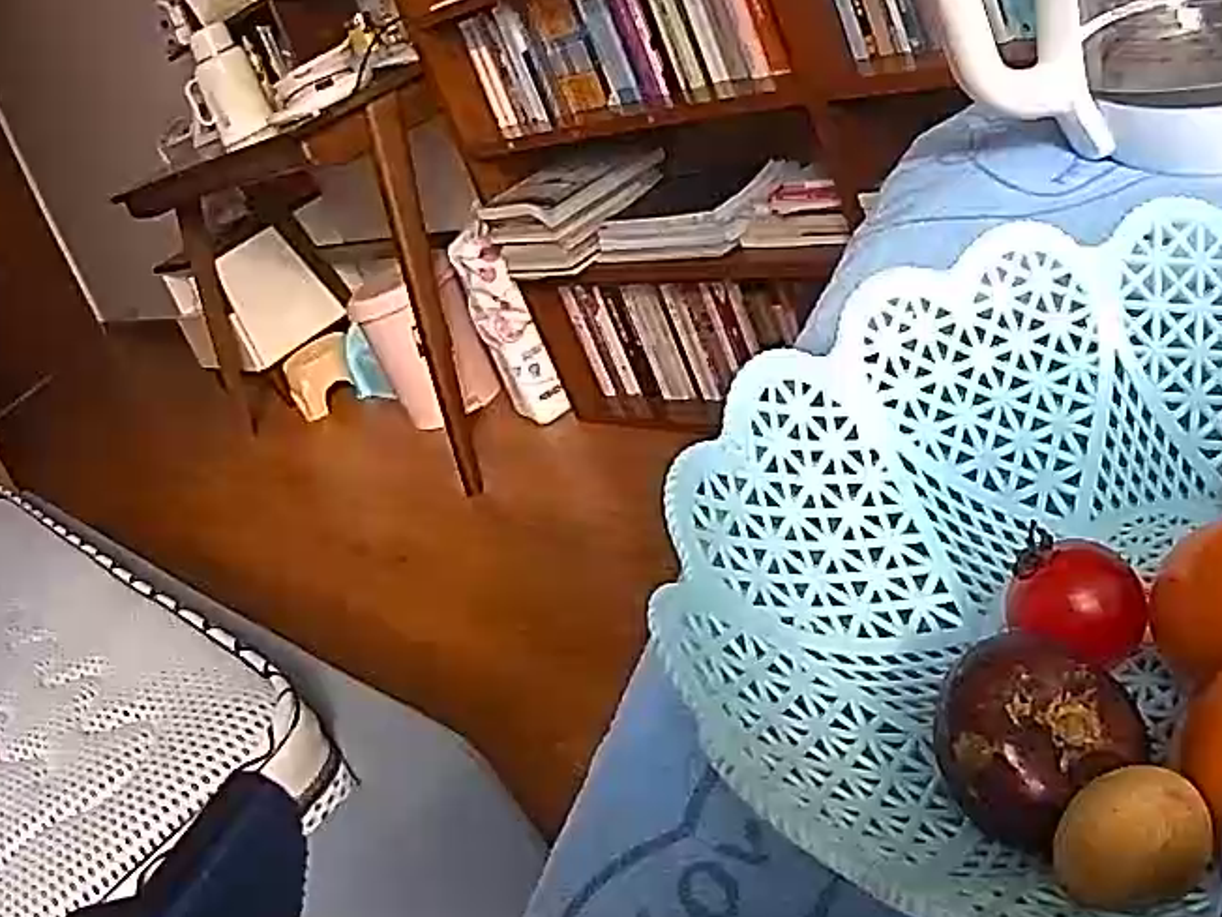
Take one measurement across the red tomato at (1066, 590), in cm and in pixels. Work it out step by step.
True size ≈ 2.9 cm
Opposite edges: (1018, 569), (1146, 626)
Apparent size = sqrt((1146 - 1018)^2 + (626 - 569)^2) = 140 px
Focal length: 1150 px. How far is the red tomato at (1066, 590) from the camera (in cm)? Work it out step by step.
Depth = focal length * true size / apparent size = 1150 * 2.9 / 140 = 23.8 cm
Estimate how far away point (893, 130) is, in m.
1.543
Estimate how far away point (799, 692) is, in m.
0.220
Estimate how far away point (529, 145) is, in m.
1.848
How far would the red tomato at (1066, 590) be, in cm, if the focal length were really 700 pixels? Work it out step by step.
Depth = focal length * true size / apparent size = 700 * 2.9 / 140 = 14.5 cm
